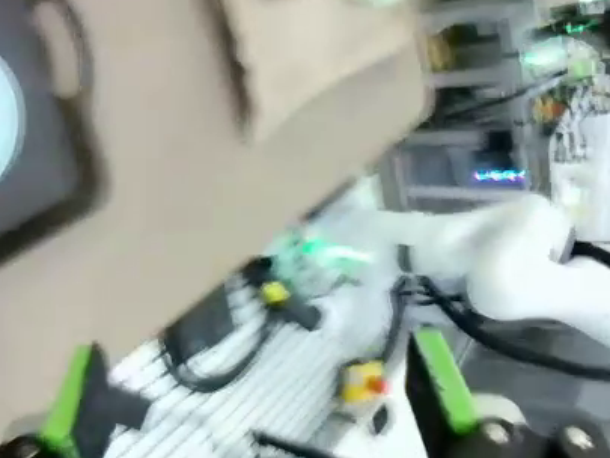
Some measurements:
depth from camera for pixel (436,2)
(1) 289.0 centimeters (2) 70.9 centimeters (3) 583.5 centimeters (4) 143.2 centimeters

1

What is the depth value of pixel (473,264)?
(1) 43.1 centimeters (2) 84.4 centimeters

2

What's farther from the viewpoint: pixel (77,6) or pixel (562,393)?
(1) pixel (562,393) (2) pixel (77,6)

1

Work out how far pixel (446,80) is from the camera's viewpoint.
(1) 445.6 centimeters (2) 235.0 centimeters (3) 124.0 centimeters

2

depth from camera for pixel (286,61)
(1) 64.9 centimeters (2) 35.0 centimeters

1

